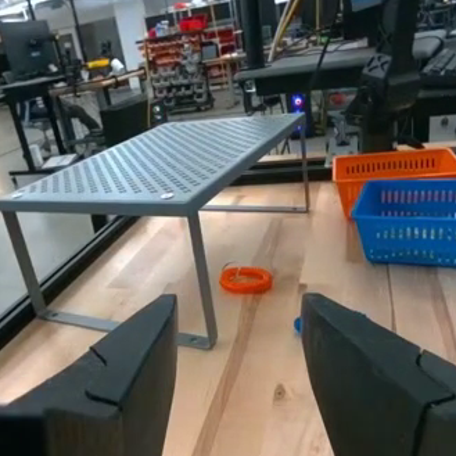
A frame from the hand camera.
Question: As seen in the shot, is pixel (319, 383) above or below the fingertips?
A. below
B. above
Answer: A

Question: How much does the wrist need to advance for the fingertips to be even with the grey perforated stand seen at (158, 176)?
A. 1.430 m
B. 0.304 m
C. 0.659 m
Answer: B

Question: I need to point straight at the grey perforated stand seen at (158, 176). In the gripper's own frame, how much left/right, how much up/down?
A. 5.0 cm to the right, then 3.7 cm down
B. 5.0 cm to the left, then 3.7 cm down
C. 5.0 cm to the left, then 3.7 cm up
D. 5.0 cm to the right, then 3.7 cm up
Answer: B

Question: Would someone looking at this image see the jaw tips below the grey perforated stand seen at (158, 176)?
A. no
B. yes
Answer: B

